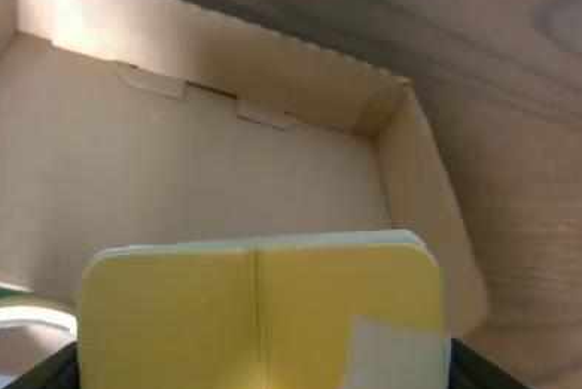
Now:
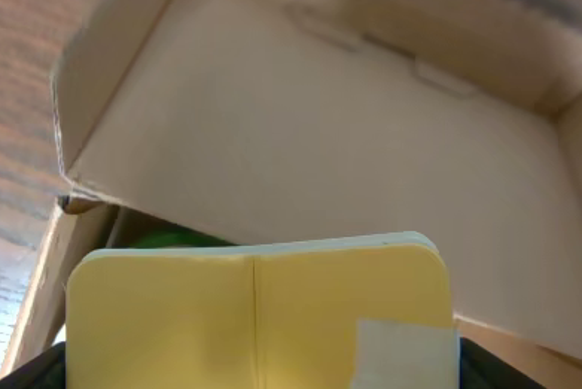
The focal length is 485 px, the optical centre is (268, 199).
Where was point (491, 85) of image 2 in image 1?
[313, 116]
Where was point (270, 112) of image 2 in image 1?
[81, 165]
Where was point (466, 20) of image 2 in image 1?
[275, 63]
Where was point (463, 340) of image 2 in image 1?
on the gripper
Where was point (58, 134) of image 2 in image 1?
out of view
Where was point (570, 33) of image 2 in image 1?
[365, 68]
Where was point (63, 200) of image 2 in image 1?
out of view
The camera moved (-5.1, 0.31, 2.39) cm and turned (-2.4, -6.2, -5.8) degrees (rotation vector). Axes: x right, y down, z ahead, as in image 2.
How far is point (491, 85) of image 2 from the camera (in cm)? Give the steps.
Same point in image 1: (313, 116)
Lens distortion: small
With the camera's turn undone = (313, 116) rotated by (2.4, 6.2, 5.8) degrees = (377, 101)
Disparity in x = 377 - 491 = -114 px
Pixels from centre = 377 - 268 = 109 px
Depth = (focal length * move right - pixels from centre * move ahead) / disparity = (485 * (-5.1) - 109 * 2.39) / (-114) = (-2473.5 - 260.51) / (-114) = -2734.01 / (-114) = 24.0 cm
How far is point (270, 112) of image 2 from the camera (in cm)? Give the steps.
Same point in image 1: (81, 165)
Lens distortion: small
With the camera's turn undone = (81, 165) rotated by (2.4, 6.2, 5.8) degrees = (144, 130)
Disparity in x = 144 - 270 = -126 px
Pixels from centre = 144 - 268 = -124 px
Depth = (focal length * move right - pixels from centre * move ahead) / disparity = (485 * (-5.1) - (-124) * 2.39) / (-126) = (-2473.5 - (-296.36)) / (-126) = -2177.14 / (-126) = 17.3 cm
